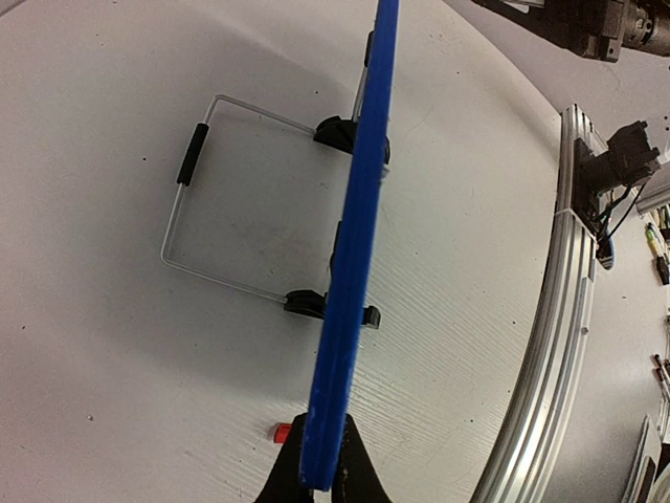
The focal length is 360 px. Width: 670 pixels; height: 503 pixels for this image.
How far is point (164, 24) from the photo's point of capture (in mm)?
298

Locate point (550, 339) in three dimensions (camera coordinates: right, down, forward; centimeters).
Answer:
(26.7, 11.2, 35.8)

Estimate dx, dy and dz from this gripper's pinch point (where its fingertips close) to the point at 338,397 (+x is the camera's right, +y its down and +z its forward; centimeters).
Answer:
(0.2, -2.7, -3.9)

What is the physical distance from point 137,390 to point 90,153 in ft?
0.606

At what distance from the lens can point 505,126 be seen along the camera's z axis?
46.3 centimetres

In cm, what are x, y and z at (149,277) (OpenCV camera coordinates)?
(-12.5, 2.3, 23.1)

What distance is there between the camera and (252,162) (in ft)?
0.947

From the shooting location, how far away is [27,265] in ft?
0.644

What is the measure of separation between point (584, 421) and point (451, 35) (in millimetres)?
618

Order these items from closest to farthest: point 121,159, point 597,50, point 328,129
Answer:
1. point 597,50
2. point 121,159
3. point 328,129

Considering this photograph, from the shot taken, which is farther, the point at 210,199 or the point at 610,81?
the point at 610,81

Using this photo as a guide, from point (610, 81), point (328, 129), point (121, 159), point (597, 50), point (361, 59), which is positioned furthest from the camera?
point (610, 81)

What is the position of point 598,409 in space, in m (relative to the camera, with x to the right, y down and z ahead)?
(0.390, 0.235, 0.370)

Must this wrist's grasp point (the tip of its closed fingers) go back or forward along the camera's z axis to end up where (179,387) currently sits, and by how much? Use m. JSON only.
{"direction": "forward", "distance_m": 0.124}

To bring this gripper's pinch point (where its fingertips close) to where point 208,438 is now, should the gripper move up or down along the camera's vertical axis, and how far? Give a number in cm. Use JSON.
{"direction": "down", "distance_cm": 8.2}

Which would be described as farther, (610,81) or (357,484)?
(610,81)

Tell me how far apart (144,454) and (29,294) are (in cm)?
13.8

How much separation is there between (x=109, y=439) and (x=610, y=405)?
0.627 m

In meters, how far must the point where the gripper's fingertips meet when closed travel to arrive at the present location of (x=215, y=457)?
0.171

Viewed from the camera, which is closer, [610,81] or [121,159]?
[121,159]

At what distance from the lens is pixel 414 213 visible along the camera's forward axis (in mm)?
339

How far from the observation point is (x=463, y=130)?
0.414 meters

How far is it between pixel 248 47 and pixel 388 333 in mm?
311

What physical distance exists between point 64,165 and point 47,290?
0.100 metres

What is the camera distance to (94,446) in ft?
0.593

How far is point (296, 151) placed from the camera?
12.15 inches

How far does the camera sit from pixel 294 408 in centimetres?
24.3
